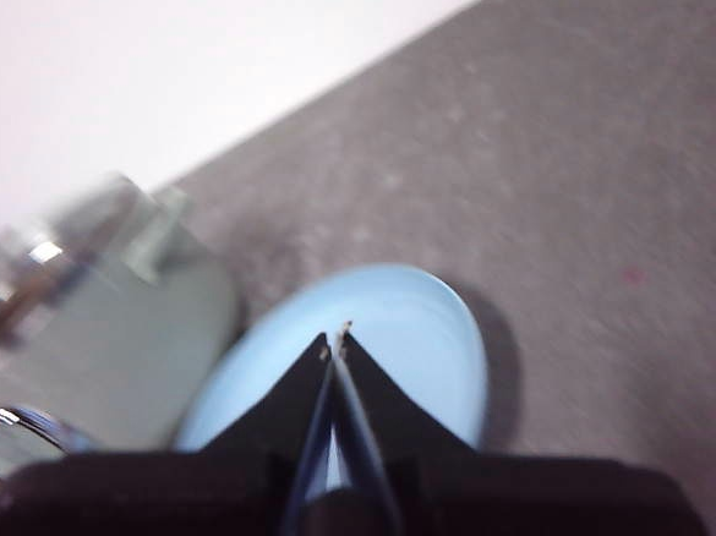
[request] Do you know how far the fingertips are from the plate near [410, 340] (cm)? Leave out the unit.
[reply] 19.1
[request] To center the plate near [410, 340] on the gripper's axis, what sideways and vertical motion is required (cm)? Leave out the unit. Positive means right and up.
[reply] (4.4, -9.6)
